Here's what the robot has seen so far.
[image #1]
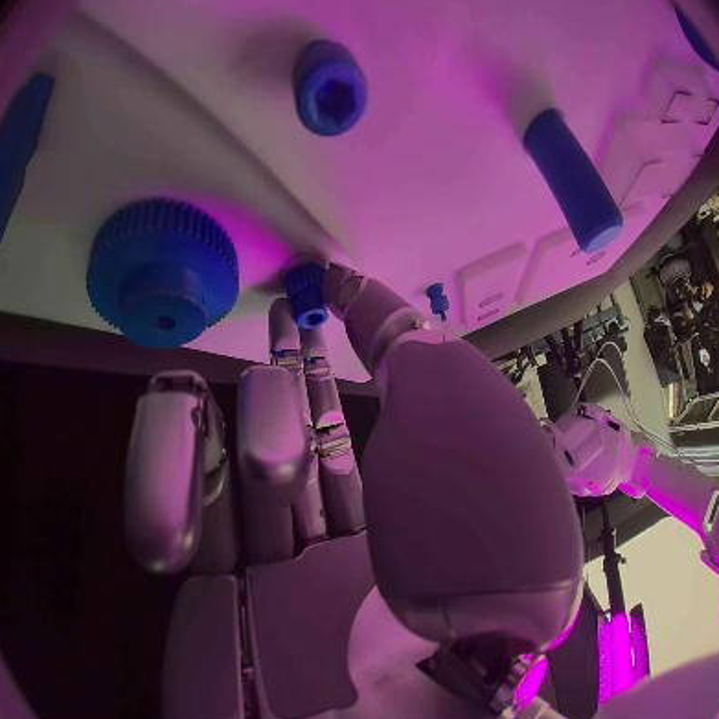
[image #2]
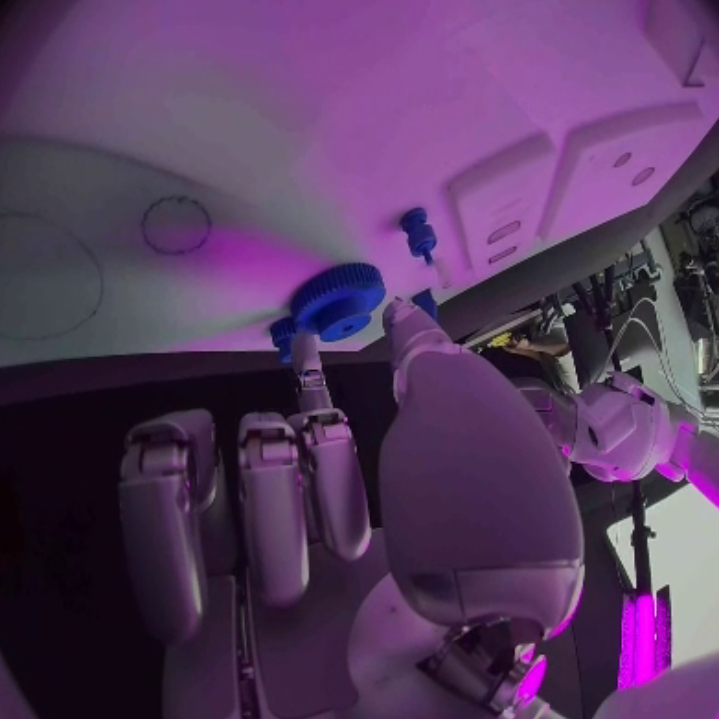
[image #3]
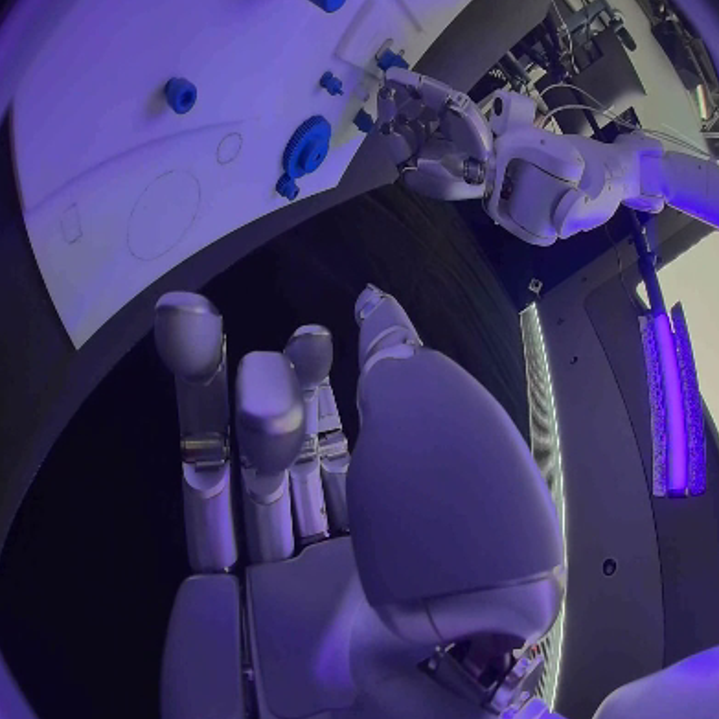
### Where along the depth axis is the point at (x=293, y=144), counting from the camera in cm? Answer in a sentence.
It's 20.6 cm away.

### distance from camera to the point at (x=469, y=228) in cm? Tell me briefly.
Around 215.6 cm.

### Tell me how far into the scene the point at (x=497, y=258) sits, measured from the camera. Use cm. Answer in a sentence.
I'd estimate 214.9 cm.

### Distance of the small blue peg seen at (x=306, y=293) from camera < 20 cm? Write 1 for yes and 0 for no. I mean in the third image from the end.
1

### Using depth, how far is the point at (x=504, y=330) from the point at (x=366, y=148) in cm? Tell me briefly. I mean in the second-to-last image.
Best guess: 166.6 cm.

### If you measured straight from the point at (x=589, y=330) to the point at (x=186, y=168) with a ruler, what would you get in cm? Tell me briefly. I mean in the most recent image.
222.6 cm

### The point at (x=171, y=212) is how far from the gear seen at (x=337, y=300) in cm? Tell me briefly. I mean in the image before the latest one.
Somewhere around 9.5 cm.

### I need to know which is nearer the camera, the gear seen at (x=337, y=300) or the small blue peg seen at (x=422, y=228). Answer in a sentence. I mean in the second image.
I'd say the small blue peg.

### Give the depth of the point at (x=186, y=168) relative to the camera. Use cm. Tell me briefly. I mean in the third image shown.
Roughly 13.1 cm from the viewpoint.

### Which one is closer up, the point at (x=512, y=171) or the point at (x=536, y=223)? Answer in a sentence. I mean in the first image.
The point at (x=512, y=171) is nearer.

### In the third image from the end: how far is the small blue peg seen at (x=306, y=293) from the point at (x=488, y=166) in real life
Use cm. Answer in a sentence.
The distance is about 8.6 cm.

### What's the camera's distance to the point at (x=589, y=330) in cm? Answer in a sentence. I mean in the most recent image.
I'd estimate 137.5 cm.

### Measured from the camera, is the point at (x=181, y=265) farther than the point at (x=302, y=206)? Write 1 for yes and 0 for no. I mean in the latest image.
0

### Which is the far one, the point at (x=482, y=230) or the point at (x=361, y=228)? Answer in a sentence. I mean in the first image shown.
The more distant is the point at (x=482, y=230).

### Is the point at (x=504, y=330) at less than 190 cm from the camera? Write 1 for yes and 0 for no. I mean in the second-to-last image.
1

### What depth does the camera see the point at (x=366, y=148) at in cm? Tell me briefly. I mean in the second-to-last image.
Roughly 7.2 cm from the viewpoint.

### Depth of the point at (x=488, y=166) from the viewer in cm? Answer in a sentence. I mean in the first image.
That's 7.4 cm.

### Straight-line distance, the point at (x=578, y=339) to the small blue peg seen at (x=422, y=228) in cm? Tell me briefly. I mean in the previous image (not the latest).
About 141.0 cm.

